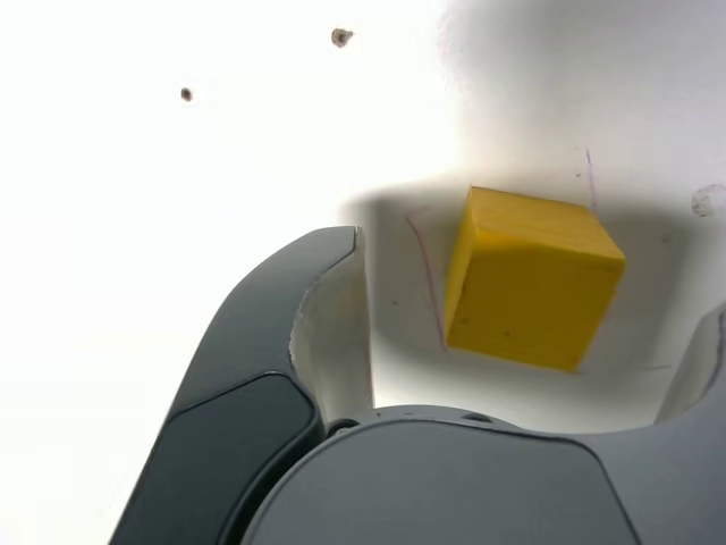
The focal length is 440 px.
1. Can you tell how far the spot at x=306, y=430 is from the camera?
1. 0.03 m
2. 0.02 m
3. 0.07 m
3
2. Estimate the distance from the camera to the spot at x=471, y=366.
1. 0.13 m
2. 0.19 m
2
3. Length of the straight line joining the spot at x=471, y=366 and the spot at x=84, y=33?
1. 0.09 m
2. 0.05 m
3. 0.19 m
3
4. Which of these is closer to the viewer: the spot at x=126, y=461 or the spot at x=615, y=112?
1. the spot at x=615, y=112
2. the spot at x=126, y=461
1
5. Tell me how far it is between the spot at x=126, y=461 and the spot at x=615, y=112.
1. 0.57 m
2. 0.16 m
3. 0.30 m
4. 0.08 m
3
